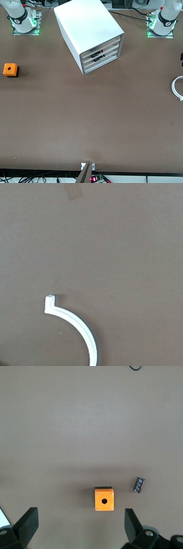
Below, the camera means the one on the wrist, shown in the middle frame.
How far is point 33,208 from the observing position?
0.576 meters

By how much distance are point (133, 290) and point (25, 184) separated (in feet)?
0.751

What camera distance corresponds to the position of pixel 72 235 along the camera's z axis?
22.42 inches

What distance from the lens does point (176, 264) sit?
54.5cm

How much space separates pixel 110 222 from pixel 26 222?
0.425 feet

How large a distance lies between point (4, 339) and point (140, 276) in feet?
0.790

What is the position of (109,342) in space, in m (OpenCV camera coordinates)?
(0.028, 0.108, 0.576)

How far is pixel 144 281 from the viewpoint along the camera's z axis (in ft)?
1.825

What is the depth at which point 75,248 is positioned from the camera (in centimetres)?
57.1

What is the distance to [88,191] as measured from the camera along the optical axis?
558 mm

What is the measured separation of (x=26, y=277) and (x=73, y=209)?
0.128m

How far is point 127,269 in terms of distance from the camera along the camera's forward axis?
55.9cm

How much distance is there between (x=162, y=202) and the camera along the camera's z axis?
540 mm

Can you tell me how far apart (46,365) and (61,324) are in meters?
0.072

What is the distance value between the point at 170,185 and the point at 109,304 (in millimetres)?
203

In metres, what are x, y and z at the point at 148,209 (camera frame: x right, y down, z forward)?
(0.086, -0.097, 0.545)

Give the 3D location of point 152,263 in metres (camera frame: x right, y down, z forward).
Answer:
(0.093, -0.016, 0.551)

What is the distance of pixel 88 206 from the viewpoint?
0.561m
